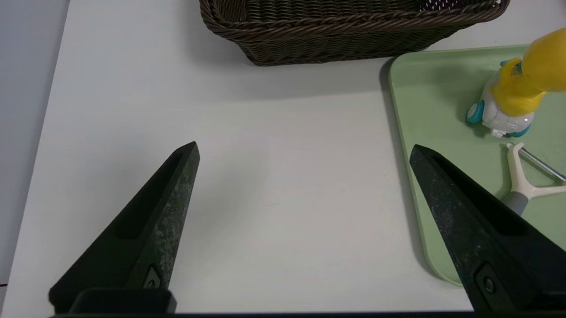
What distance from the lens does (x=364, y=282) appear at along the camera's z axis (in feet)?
0.921

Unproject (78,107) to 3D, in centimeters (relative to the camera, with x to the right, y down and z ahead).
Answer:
(-25.6, -6.7, 35.5)

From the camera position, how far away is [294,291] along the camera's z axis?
0.280 meters

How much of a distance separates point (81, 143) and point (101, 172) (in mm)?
49

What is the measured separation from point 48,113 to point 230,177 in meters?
0.250

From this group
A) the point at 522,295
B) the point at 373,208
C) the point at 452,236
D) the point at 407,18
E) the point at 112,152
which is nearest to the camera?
the point at 522,295

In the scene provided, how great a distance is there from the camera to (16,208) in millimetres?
314

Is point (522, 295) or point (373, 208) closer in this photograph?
point (522, 295)

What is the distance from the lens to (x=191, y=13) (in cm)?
40.0

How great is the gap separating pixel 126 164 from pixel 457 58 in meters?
0.427

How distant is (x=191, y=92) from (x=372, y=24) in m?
0.223

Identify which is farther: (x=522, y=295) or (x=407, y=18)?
(x=407, y=18)

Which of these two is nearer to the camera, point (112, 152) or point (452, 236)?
point (452, 236)

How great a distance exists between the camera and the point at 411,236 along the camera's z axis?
0.293m

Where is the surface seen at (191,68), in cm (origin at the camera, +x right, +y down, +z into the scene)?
(-11.8, -12.1, 36.9)

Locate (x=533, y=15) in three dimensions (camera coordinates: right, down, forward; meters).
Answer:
(0.337, -0.196, 0.381)

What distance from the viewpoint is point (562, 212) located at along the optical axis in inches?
11.62

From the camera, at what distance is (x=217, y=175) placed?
1.054 ft

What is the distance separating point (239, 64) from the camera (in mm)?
369

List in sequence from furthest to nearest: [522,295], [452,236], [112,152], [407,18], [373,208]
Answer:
[112,152]
[373,208]
[407,18]
[452,236]
[522,295]

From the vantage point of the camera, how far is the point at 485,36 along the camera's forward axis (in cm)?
37.2

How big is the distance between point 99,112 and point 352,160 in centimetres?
31.5

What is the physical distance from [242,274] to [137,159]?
7.03 inches
